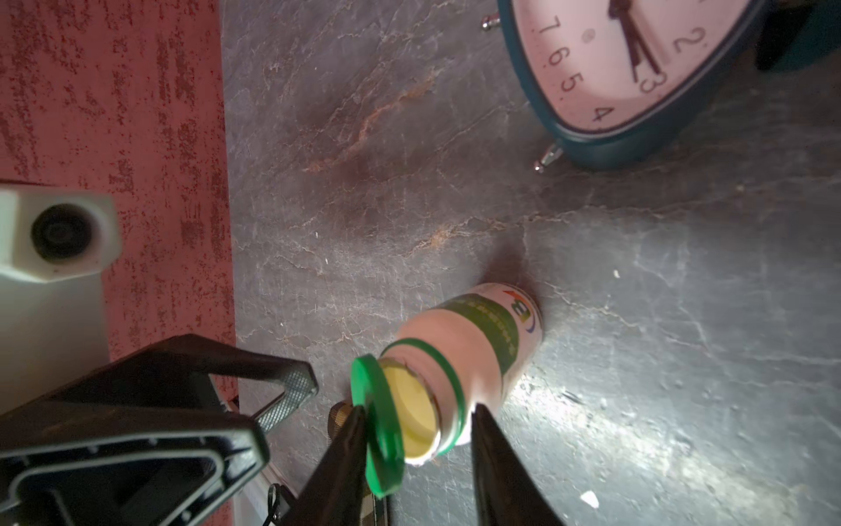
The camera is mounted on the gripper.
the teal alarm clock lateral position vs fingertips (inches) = right 3
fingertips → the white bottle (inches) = 1
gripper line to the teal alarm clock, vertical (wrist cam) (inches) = up 4
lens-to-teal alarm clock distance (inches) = 4
